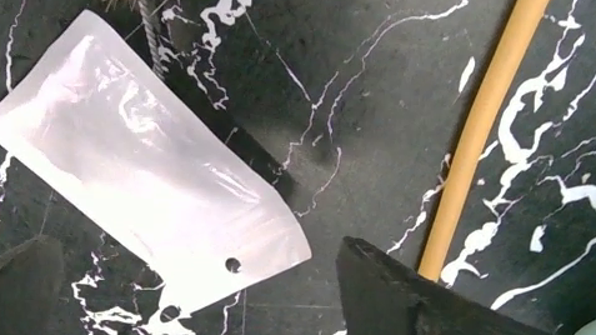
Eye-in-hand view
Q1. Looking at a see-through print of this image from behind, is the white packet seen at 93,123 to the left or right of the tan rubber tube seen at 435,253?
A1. right

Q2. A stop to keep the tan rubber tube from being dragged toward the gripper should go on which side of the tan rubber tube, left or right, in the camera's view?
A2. left

